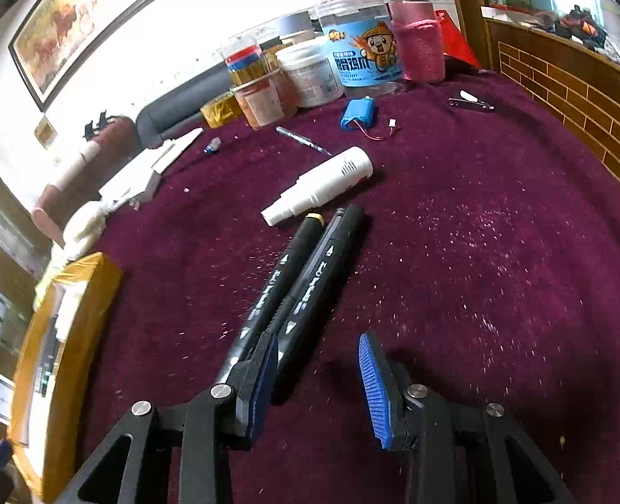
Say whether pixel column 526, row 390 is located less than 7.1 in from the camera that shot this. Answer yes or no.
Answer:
yes
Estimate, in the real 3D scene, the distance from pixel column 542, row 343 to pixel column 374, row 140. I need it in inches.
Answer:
9.4 in
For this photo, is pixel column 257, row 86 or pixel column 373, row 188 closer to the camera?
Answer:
pixel column 373, row 188
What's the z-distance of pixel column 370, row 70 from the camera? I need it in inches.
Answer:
11.8 in
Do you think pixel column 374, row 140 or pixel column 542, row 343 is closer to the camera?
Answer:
pixel column 542, row 343
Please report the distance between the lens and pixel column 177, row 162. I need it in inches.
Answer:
17.9 in
